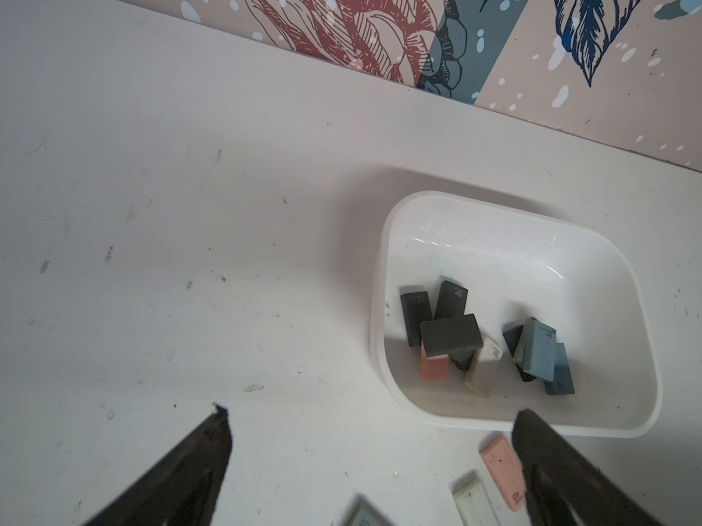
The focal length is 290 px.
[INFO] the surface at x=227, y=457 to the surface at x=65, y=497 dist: 7.4in
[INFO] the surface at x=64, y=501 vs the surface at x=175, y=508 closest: the surface at x=175, y=508
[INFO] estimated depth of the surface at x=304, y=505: 8.6in
